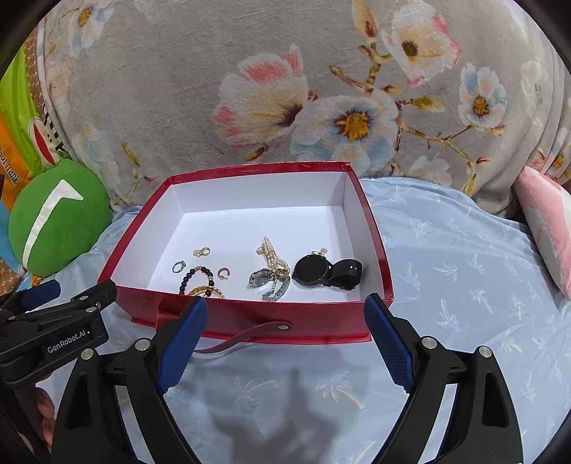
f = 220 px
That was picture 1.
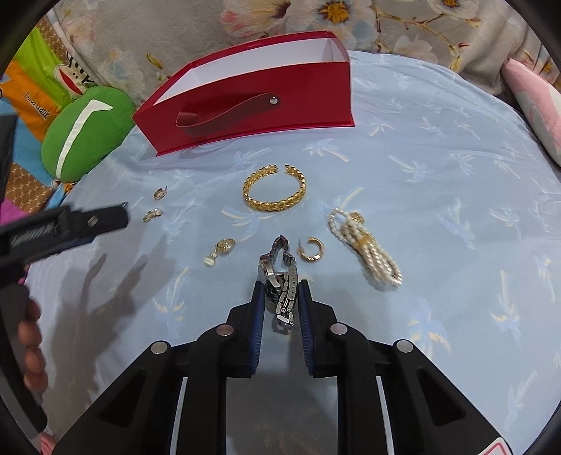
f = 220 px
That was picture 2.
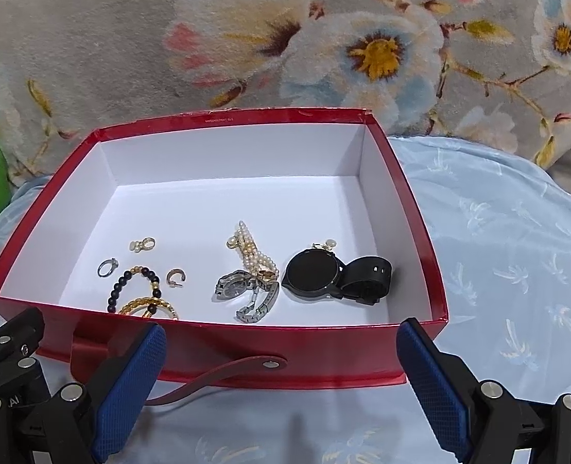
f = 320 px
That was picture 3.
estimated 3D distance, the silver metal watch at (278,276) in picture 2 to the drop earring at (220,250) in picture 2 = 2.2 in
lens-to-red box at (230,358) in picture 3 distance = 7.1 in
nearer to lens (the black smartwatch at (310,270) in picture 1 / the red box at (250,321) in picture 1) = the red box
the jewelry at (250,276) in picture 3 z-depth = 10.7 in
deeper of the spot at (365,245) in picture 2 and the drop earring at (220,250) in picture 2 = the drop earring at (220,250) in picture 2
